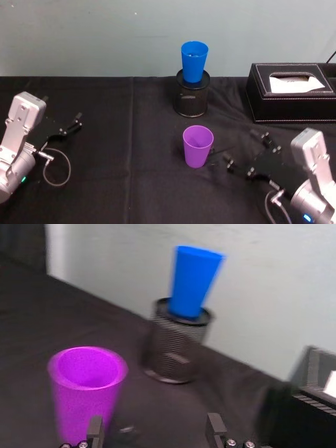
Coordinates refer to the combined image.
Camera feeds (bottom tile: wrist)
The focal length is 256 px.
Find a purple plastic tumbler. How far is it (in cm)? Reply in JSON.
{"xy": [86, 393], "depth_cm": 20.7}
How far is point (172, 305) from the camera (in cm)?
34.4
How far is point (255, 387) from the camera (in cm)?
39.0
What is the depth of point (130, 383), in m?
0.348
